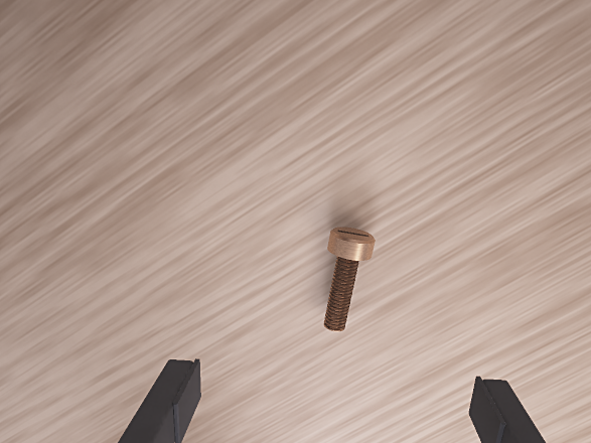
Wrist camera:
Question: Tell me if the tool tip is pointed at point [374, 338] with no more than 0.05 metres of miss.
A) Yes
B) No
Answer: B)

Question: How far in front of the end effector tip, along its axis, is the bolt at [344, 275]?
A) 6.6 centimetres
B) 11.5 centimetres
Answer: B)

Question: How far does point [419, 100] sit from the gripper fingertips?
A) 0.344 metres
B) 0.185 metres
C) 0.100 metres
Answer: B)

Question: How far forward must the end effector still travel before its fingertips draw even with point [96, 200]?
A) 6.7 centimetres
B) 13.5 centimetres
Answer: B)

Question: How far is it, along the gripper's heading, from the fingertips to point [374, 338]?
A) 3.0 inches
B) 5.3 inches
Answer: B)

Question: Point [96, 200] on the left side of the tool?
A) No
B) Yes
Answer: B)

